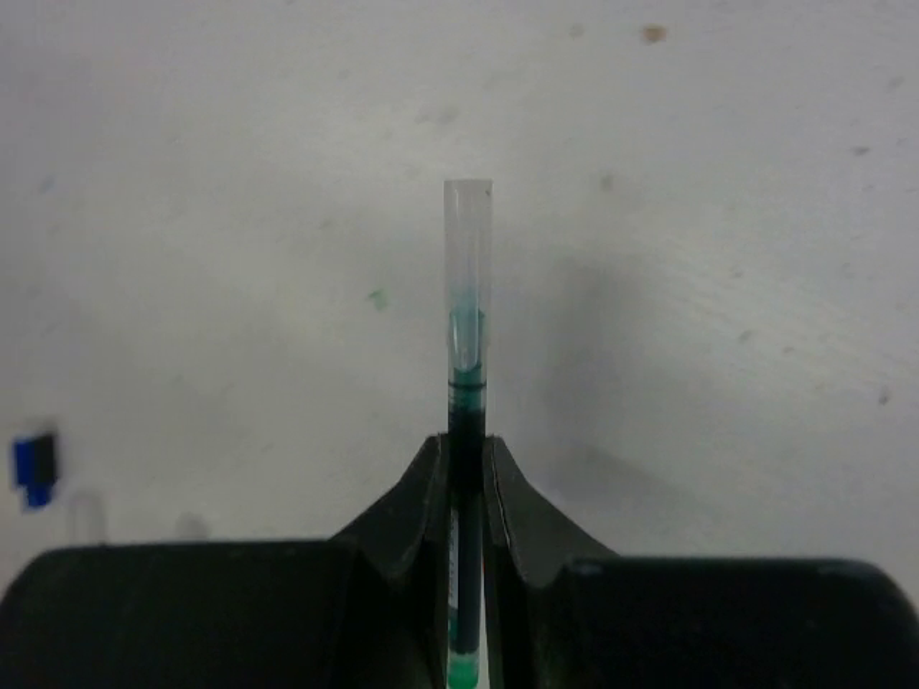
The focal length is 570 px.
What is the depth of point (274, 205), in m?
0.21
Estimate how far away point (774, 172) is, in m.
0.17
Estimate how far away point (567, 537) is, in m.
0.08
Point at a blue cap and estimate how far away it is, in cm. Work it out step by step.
Location: (26, 467)
Endpoints: (35, 434), (35, 510)
Size in the image = 510 - 434 = 76 px
Real size ≈ 3.5 cm
Depth = focal length * real size / size in the image = 570 * 3.5 / 76 = 26.2 cm
